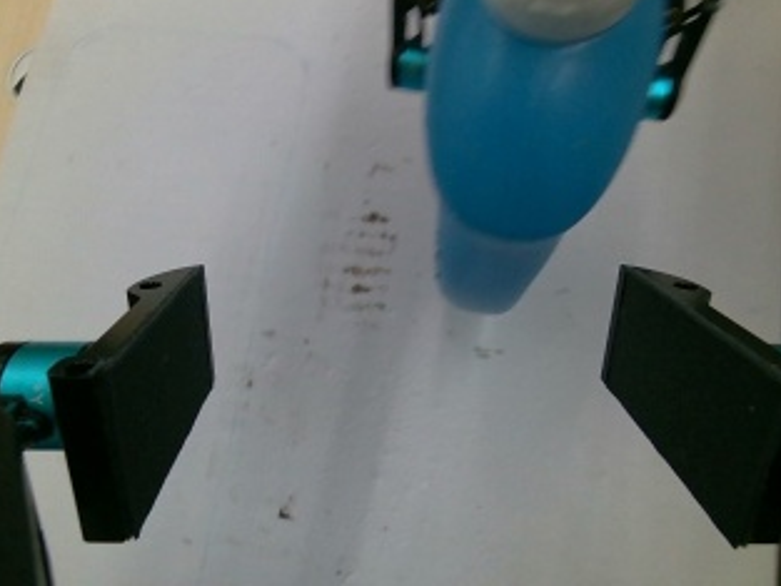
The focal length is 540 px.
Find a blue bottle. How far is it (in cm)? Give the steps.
Location: (535, 103)
Edges: (430, 150), (625, 150)
Apparent size = 625 - 430 = 195 px
Real size ≈ 4.6 cm
Distance from the camera = focal length · real size / apparent size = 540 · 4.6 / 195 = 12.7 cm
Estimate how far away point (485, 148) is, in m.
0.13
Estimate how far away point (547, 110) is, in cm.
11.8
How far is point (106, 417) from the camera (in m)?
0.07
